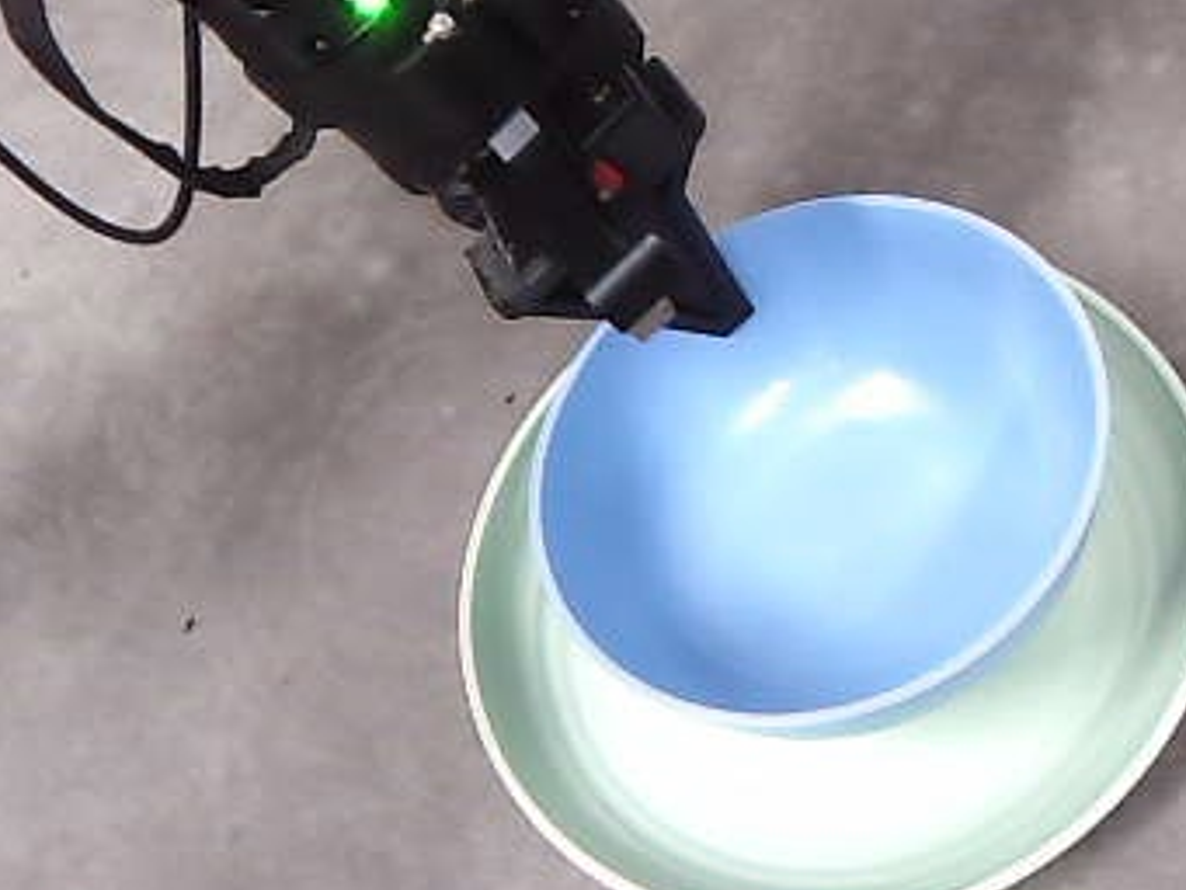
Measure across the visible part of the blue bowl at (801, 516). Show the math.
Physical size: about 13.9 cm
Opposite edges: (598, 649), (1063, 284)
Size in the image = sqrt((1063 - 598)^2 + (649 - 284)^2) = 591 px
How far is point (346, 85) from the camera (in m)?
0.319
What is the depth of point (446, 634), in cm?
45.7
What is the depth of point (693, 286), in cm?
37.3
